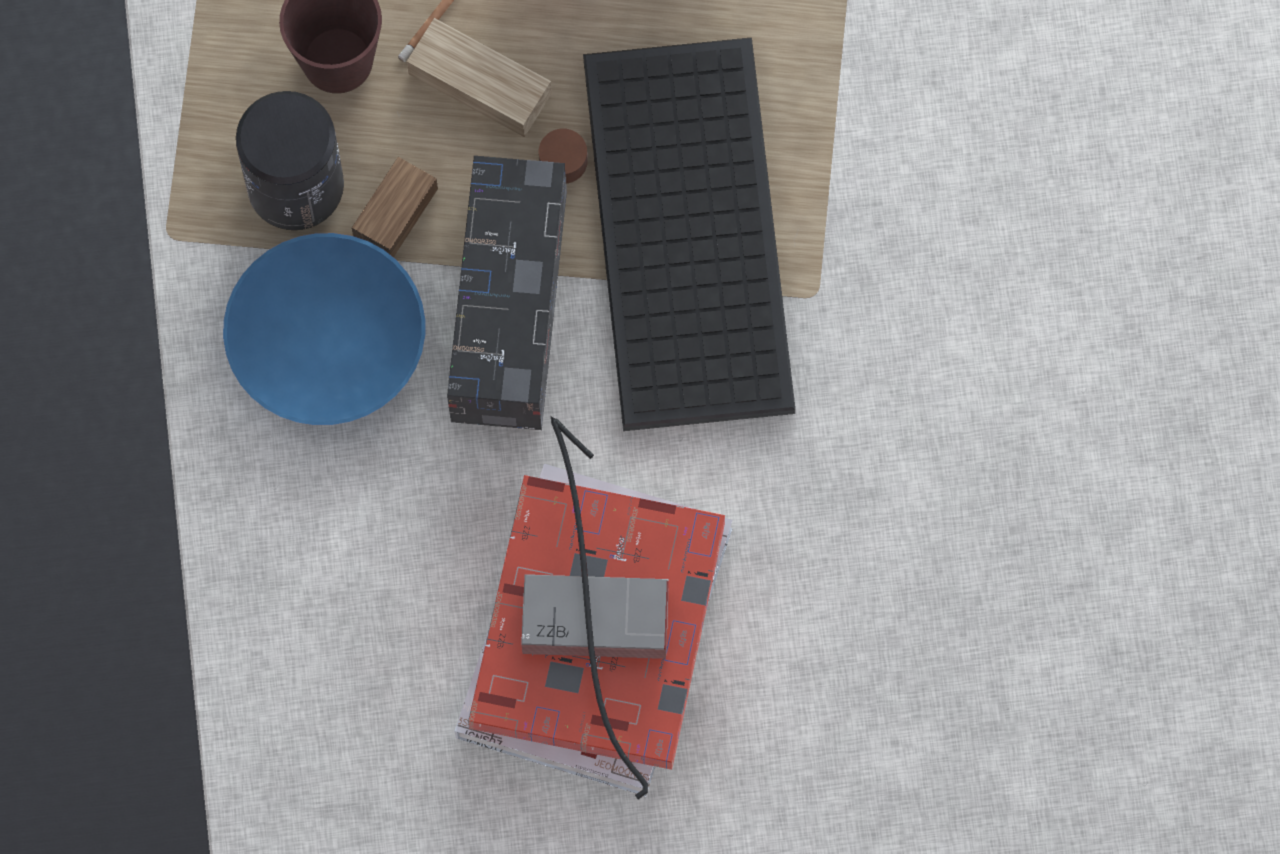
(1) Report the depth value at the box @ <565, 682>. Give it in feet. Format: JSON
Solution: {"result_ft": 12.6}
(2) need distance the block @ <395, 206> to the box @ <565, 682>
Give it in feet. Format: JSON
Solution: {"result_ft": 1.3}
(3) Depth reading at the block @ <395, 206>, in feet? Format: JSON
Solution: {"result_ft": 13.0}
